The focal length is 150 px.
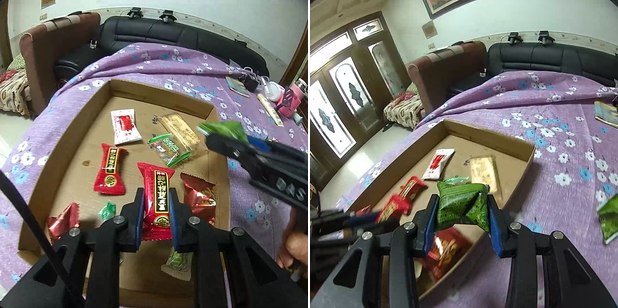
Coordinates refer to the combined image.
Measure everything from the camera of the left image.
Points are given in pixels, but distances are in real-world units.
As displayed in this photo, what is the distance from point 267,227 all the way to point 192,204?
0.522ft

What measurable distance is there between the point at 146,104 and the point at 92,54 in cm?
118.4

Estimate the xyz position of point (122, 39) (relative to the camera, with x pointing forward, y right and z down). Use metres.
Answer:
(1.063, -0.302, -1.103)

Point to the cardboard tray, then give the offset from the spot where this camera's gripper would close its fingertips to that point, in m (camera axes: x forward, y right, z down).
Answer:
(66, 151), offset (0.035, -0.113, -0.040)

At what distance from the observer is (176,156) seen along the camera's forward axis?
0.594ft

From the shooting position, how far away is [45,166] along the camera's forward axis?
12.8 cm

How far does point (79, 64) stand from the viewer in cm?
86.7

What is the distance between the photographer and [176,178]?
184mm

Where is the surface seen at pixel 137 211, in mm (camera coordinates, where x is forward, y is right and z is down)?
(88, -11, 36)

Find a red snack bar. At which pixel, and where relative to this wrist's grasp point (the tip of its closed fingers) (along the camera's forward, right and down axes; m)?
(158,201), offset (-0.022, 0.002, 0.000)

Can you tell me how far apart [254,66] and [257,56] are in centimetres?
13.7

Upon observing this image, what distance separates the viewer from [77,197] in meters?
0.149

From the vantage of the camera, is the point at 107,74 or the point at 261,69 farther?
the point at 261,69

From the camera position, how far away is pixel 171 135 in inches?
8.20

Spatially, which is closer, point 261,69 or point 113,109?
point 113,109

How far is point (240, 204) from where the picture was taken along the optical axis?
7.04 inches

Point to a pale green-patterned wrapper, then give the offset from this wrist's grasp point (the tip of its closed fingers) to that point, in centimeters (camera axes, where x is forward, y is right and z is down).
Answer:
[178,260], offset (-1.9, 2.2, 6.6)

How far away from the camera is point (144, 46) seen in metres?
0.468

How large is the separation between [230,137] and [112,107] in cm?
20.1

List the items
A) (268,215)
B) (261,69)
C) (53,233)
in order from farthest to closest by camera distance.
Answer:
1. (261,69)
2. (268,215)
3. (53,233)
